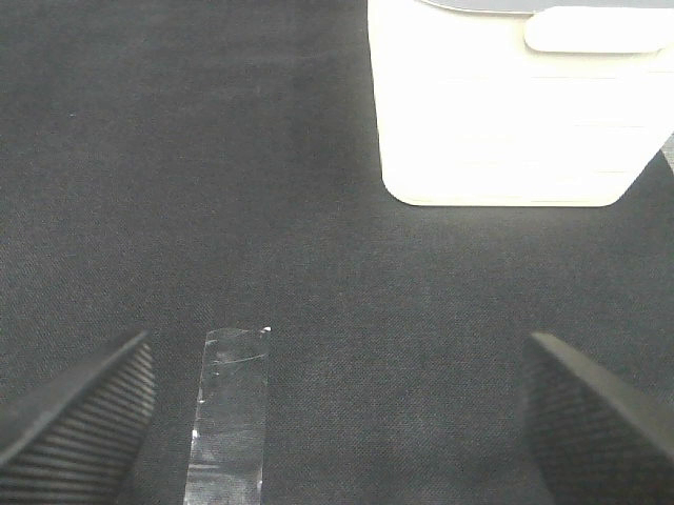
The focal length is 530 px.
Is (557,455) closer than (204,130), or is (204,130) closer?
(557,455)

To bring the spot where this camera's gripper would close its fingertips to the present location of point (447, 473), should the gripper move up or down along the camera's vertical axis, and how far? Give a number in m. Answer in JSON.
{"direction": "down", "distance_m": 0.115}

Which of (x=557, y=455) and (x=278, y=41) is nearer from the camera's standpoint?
(x=557, y=455)

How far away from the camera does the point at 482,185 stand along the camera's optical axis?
0.431 metres

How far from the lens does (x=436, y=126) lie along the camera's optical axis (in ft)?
1.229

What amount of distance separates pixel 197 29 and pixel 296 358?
1.404 ft

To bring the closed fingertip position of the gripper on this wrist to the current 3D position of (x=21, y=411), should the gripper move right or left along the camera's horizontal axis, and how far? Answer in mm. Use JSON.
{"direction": "left", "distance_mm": 49}

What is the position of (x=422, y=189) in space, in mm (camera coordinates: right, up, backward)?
(71, 37, -439)

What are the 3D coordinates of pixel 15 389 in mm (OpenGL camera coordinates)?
(-212, -102, -350)

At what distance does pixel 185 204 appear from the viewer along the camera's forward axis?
45.2 cm

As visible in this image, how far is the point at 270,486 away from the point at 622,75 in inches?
13.06

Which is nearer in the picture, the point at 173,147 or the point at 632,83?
the point at 632,83

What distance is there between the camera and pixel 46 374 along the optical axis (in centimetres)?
35.7

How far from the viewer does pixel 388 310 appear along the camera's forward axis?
39.3 cm

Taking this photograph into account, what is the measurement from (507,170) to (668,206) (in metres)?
0.167

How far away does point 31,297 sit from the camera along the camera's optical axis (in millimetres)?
392

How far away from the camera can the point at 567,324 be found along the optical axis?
38.9cm

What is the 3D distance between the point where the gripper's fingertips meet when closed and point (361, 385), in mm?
248

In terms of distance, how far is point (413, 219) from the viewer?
1.474 ft

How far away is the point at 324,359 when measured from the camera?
1.208ft

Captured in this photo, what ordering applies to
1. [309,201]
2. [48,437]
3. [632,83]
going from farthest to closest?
[309,201]
[632,83]
[48,437]

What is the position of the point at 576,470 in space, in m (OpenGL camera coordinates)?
(0.043, -0.043, -0.096)

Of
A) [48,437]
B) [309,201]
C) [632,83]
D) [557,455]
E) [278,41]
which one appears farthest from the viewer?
[278,41]

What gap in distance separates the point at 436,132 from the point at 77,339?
0.293 m

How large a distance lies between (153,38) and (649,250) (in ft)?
1.790

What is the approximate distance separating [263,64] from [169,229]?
0.787 ft

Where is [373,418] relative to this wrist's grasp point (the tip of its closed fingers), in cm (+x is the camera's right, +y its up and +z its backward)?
(2.3, -8.8, -22.3)
